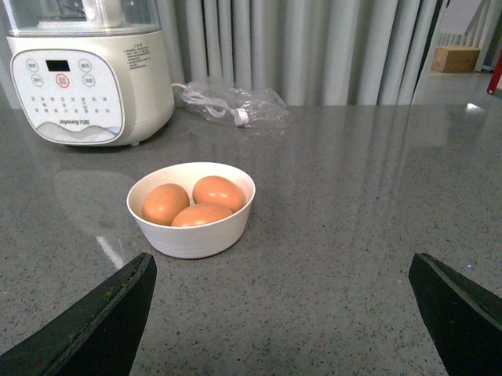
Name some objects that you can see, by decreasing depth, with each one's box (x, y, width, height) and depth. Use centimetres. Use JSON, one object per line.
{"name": "clear plastic bag", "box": [173, 81, 116, 47], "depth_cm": 62.0}
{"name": "white kitchen appliance", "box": [1, 0, 173, 146], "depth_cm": 40.2}
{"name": "brown egg", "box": [192, 175, 54, 38], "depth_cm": 30.2}
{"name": "brown egg", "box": [142, 183, 48, 43], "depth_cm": 28.5}
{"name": "brown egg", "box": [172, 203, 61, 24], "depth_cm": 26.2}
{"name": "white bowl", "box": [127, 162, 129, 96], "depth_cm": 25.6}

